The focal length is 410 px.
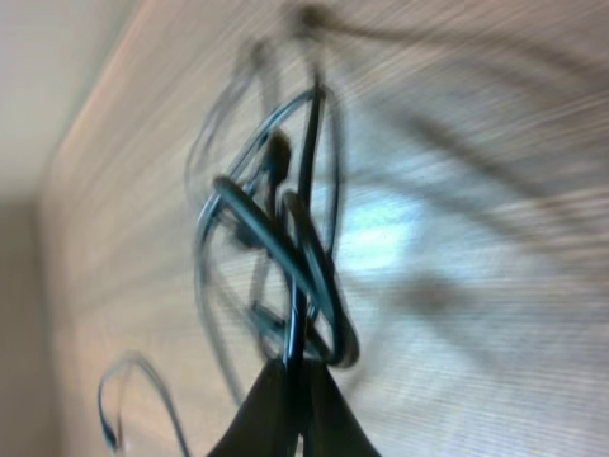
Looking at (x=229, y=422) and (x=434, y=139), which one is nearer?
(x=434, y=139)

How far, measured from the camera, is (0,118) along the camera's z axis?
0.517 meters

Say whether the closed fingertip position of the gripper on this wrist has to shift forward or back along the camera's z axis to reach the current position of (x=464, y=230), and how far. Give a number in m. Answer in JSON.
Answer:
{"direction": "forward", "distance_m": 0.051}

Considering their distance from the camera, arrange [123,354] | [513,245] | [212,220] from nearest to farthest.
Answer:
[513,245], [212,220], [123,354]

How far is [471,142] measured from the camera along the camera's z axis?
141 mm

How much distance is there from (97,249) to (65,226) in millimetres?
175

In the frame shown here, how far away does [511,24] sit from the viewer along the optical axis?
0.128 metres

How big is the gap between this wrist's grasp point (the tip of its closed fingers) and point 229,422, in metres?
0.222

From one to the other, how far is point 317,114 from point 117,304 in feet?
1.220

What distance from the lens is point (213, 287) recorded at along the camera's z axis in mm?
286

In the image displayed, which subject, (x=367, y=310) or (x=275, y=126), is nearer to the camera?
(x=367, y=310)

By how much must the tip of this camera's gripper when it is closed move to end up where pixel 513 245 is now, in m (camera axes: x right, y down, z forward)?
(0.069, -0.029, 0.039)

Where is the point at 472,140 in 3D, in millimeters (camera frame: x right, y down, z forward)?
(57, -30, 140)

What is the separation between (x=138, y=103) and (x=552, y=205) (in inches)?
13.47

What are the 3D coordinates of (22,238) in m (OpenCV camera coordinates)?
(-0.616, 0.021, 0.880)

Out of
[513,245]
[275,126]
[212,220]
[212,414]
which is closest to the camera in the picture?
[513,245]

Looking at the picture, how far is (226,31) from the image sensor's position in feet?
0.811

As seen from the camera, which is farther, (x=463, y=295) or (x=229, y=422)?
(x=229, y=422)

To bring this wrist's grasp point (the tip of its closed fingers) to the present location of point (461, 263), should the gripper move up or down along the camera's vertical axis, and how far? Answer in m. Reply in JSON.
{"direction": "up", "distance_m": 0.022}

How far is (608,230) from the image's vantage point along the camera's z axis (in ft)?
0.374

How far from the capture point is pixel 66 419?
2.505 feet

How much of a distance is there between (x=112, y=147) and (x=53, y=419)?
729mm

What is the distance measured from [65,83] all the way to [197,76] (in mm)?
285

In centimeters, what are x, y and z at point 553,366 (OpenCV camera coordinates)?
(7.7, 4.3, 12.8)

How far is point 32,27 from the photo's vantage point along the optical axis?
36.6 cm

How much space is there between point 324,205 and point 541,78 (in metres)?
0.102

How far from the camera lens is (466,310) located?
14.8 cm
